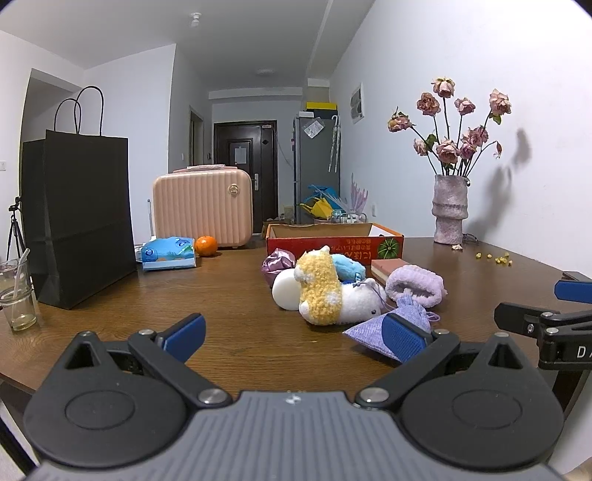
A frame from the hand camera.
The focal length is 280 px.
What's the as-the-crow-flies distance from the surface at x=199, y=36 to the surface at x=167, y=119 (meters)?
1.058
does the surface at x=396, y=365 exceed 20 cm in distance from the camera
yes
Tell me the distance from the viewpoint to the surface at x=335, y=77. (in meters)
3.163
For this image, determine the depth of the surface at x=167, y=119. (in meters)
2.570
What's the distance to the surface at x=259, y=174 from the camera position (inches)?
194.8
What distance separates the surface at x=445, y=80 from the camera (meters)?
0.637
